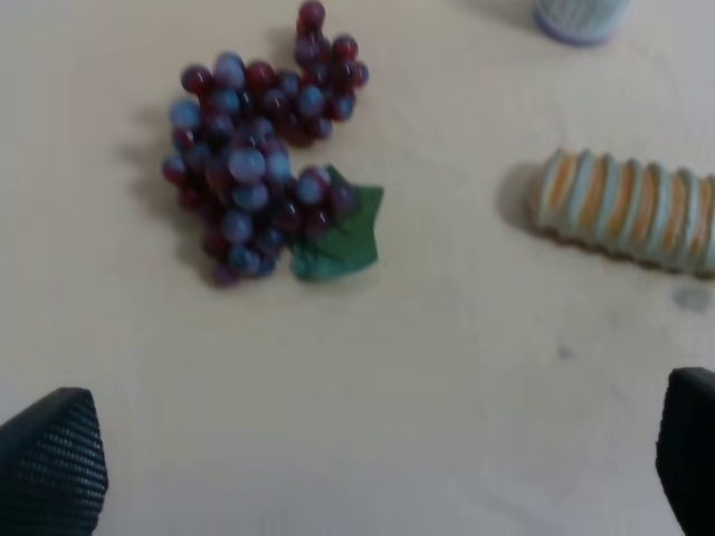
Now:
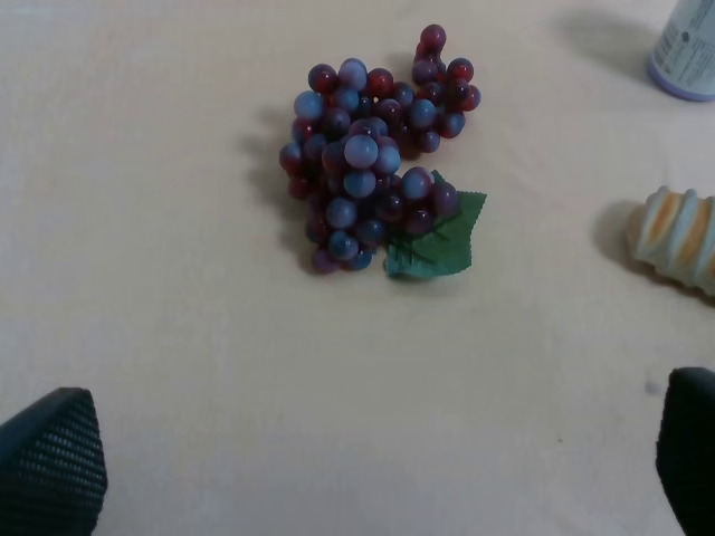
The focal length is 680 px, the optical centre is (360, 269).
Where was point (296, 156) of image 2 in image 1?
[180, 169]
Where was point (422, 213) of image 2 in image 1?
[321, 216]
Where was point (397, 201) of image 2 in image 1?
[293, 209]
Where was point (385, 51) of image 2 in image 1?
[264, 26]
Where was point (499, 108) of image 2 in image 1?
[390, 78]
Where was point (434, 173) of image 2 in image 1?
[328, 169]
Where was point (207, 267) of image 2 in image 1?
[103, 298]
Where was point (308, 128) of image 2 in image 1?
[189, 137]
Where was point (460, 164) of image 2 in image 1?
[357, 145]
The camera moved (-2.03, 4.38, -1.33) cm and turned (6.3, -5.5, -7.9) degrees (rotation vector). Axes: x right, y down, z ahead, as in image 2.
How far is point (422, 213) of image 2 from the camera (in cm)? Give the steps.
Same point in image 1: (321, 216)
Lens distortion: small
Without the rotation = (321, 216) rotated by (-6.3, 5.5, 7.9) degrees = (389, 290)
Shift in y = 290 − 213 = 77 px
Pixels from centre = 290 − 269 = 21 px
Depth = (focal length × move down − pixels from centre × move ahead) / shift = (680 × 4.38 − 21 × (-1.33)) / 77 = (2978.4 − (-27.93)) / 77 = 3006.33 / 77 = 39.0 cm
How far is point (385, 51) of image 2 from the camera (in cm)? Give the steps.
Same point in image 1: (264, 26)
Lens distortion: small
Without the rotation = (264, 26) rotated by (-6.3, 5.5, 7.9) degrees = (360, 103)
Shift in y = 103 − 51 = 52 px
Pixels from centre = 103 − 269 = -166 px
Depth = (focal length × move down − pixels from centre × move ahead) / shift = (680 × 4.38 − (-166) × (-1.33)) / 52 = (2978.4 − 220.78) / 52 = 2757.62 / 52 = 53.0 cm
